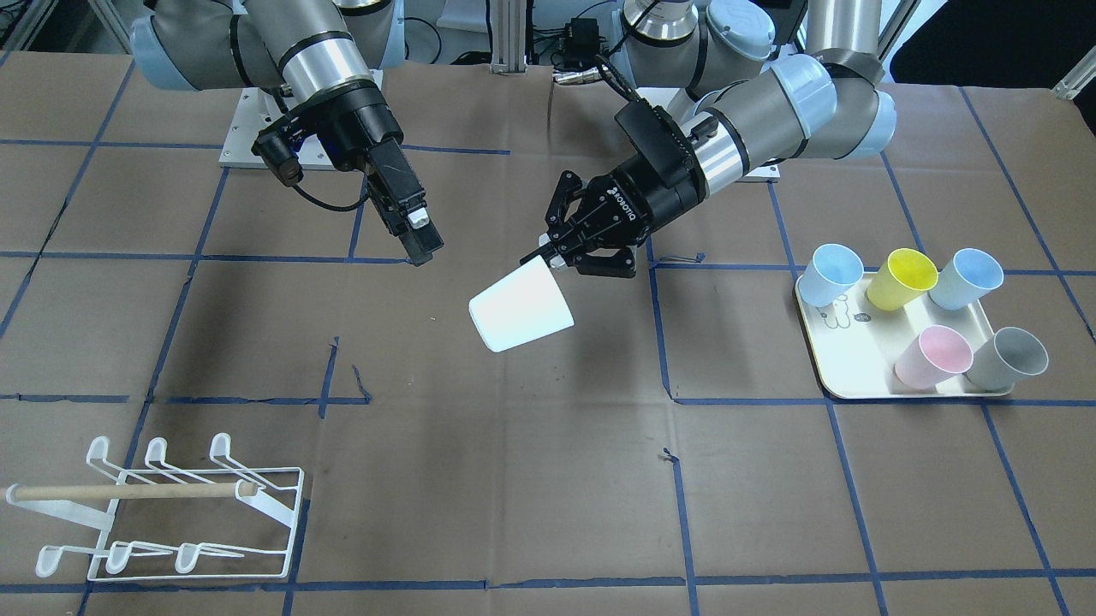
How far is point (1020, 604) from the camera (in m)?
0.748
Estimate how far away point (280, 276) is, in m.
0.941
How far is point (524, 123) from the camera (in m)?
1.127
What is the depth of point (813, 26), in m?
0.662
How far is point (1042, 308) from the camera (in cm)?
98.1
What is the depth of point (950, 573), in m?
0.767
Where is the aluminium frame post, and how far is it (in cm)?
(509, 18), 109.4 cm
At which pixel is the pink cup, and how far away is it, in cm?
(938, 352), 88.1 cm
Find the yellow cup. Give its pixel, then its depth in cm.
(904, 275), 94.1 cm
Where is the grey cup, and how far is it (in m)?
(1011, 354), 0.883 m
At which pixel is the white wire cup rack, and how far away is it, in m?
(129, 513), 0.749 m
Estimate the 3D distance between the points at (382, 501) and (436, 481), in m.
0.072
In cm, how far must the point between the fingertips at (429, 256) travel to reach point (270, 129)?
18.0
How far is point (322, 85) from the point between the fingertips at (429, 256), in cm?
18.2
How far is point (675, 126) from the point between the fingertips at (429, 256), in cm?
26.7
